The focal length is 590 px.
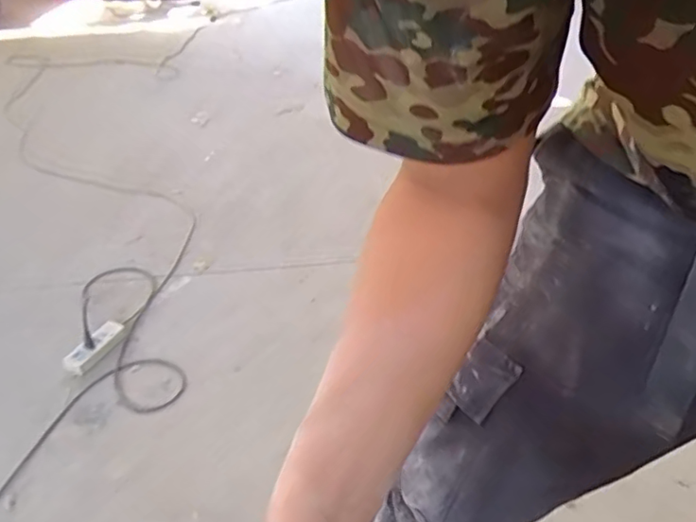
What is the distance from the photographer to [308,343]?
137.6cm

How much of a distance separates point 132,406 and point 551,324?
39.94 inches

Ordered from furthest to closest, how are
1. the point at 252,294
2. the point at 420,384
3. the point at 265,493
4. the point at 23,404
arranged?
the point at 252,294, the point at 23,404, the point at 265,493, the point at 420,384

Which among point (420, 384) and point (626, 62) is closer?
point (626, 62)

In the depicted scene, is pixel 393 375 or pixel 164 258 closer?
pixel 393 375

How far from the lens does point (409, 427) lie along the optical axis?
1.125 feet

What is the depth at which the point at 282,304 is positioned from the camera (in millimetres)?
1556

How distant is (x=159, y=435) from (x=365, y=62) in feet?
3.538

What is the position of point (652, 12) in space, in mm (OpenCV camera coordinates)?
(120, -98, 233)

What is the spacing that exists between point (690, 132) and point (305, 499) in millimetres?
256

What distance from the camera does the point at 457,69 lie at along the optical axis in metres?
0.281

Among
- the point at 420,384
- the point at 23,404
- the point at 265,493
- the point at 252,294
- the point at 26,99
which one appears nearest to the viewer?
the point at 420,384

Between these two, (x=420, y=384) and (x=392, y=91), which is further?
(x=420, y=384)

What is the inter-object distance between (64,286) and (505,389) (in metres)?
1.318

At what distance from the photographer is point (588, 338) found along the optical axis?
49.4cm

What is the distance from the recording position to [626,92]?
273mm

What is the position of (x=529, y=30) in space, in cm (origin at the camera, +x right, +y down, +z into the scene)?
(8.3, -10.5, 27.0)

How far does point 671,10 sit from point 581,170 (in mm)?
244

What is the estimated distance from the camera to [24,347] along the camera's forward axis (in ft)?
4.491

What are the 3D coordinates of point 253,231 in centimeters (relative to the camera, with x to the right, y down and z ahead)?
(-28.5, -9.0, 178.2)

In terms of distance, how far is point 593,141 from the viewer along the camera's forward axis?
1.557ft

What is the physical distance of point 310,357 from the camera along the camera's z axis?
1343 millimetres

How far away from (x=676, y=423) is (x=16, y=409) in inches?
51.65
